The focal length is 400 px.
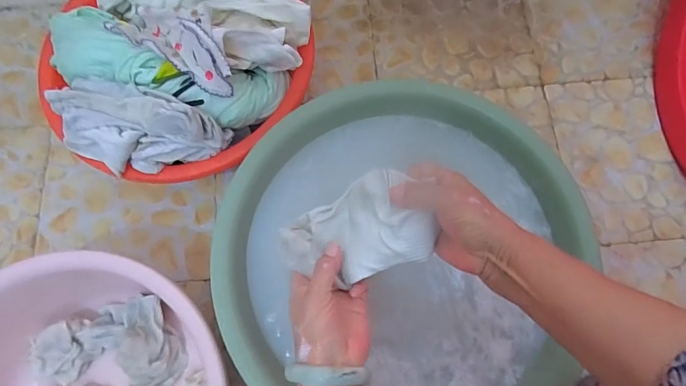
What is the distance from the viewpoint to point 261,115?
0.555 m

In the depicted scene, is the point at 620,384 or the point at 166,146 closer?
the point at 620,384

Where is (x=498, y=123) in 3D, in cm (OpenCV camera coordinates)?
(20.4, -9.1, 52.1)

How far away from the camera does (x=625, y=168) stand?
66.5 centimetres

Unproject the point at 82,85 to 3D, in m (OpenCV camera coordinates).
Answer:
(-0.342, -0.141, 0.522)

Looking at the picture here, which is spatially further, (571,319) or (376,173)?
(376,173)

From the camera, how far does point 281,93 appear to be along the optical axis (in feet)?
1.865

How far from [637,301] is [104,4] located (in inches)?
29.69

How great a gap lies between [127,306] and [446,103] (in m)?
0.555

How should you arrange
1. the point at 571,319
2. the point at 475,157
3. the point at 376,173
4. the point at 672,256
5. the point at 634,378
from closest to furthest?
the point at 634,378, the point at 571,319, the point at 376,173, the point at 475,157, the point at 672,256

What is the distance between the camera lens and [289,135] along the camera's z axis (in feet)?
1.744

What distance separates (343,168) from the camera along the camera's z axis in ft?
1.868

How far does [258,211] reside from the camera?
0.526 metres

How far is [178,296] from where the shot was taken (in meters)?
0.488

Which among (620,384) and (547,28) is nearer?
(620,384)

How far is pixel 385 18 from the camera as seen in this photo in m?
0.756

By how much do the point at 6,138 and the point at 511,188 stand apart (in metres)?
0.855

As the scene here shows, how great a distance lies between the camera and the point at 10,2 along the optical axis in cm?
73.7

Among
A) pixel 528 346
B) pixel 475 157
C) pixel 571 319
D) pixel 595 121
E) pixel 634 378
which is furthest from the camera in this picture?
pixel 595 121

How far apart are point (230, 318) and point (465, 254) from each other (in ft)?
0.923

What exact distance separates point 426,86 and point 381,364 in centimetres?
36.6

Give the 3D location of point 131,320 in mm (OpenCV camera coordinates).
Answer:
(-317, 192, 595)

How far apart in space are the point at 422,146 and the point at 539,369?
0.315m
